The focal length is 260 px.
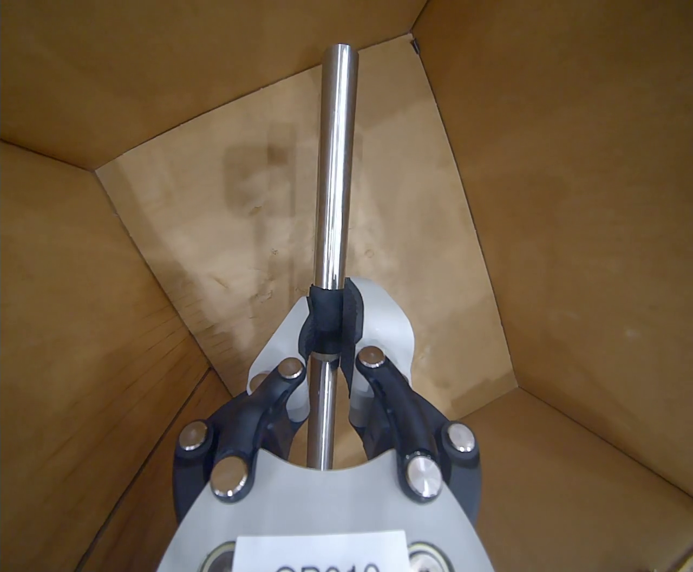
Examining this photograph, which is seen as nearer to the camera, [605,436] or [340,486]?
[340,486]

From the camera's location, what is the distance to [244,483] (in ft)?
0.200

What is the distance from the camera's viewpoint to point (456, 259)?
8.05 inches

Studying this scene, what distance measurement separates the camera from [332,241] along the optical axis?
0.113 m

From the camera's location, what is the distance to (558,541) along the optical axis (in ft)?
0.438

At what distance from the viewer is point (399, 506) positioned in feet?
0.203

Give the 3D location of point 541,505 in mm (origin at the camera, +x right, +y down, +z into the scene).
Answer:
(128, 135, 153)

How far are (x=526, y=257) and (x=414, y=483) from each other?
0.160 metres

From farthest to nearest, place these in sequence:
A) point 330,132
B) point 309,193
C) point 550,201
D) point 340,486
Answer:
1. point 309,193
2. point 550,201
3. point 330,132
4. point 340,486

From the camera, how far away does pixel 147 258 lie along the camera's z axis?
0.171 meters

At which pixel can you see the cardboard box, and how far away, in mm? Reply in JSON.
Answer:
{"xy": [568, 161], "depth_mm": 113}

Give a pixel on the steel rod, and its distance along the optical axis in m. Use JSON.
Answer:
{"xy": [337, 179], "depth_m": 0.106}

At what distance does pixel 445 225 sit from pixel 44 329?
0.228m

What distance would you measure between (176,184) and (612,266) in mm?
246

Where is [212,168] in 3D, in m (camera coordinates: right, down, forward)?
(-0.082, -0.078, 0.168)

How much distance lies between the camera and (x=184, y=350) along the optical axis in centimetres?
17.4

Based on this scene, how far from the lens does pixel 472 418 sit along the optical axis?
0.233 metres

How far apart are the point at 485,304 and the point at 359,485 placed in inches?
7.72

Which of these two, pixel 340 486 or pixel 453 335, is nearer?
pixel 340 486
